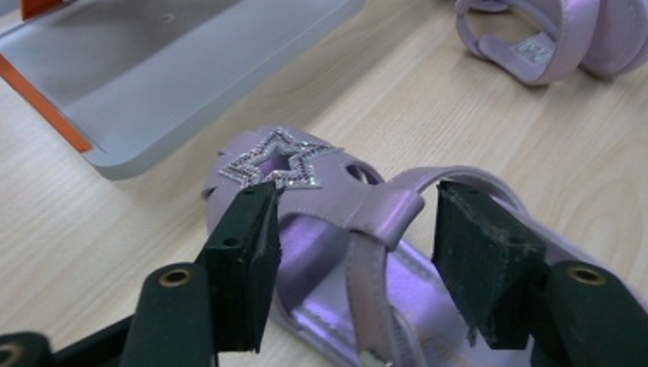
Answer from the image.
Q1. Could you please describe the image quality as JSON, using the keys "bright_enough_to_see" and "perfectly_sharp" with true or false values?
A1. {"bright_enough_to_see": true, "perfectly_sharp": false}

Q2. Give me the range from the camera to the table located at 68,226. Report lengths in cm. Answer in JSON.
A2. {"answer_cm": 19.9}

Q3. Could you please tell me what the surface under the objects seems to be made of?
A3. It seems to be made of light-coloured wood or a wood-effect laminate.

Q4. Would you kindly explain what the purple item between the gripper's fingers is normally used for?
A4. It is a sandal, normally worn on the foot for walking.

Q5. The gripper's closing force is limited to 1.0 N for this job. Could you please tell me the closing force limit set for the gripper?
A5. 1.0 N

